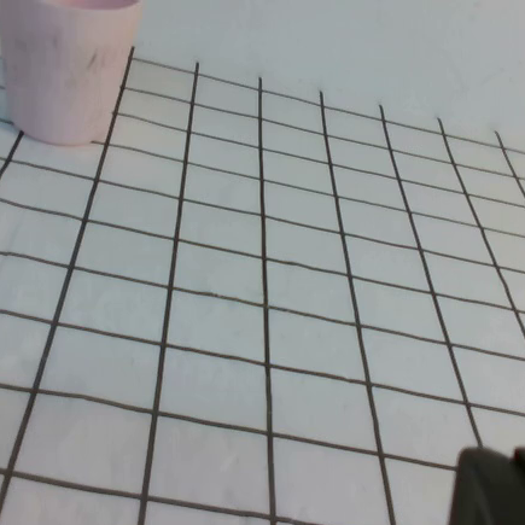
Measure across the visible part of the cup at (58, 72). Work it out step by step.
Actual size ≈ 5.9 cm
Edge pixels: (5, 72), (123, 72)
Apparent size = 123 − 5 = 118 px
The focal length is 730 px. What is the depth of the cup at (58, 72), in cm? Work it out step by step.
Depth = focal length × actual size ÷ apparent size = 730 × 5.9 ÷ 118 = 36.5 cm
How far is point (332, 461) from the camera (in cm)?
28.1
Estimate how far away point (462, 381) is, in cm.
33.2
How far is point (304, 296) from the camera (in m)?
0.347
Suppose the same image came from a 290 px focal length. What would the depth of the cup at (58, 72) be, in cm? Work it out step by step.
Depth = focal length × actual size ÷ apparent size = 290 × 5.9 ÷ 118 = 14.5 cm
